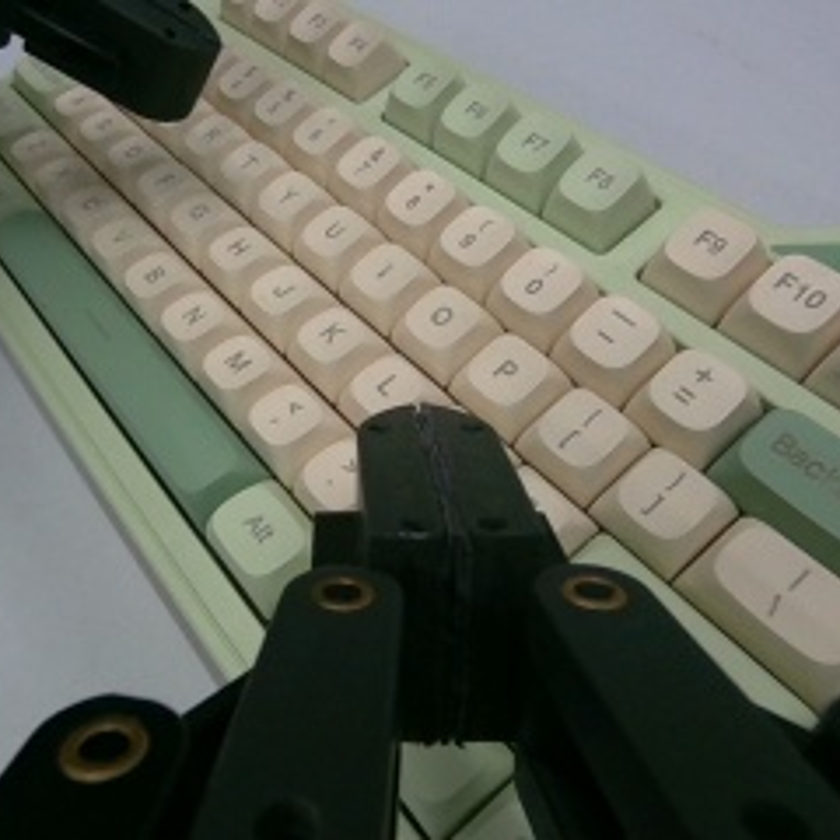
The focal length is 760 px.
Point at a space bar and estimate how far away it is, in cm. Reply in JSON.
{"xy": [201, 460], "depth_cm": 15.4}
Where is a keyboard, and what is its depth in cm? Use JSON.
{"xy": [782, 411], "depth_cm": 12.9}
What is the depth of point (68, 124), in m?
0.229
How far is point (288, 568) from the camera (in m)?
0.138
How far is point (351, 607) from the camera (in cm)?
6.9
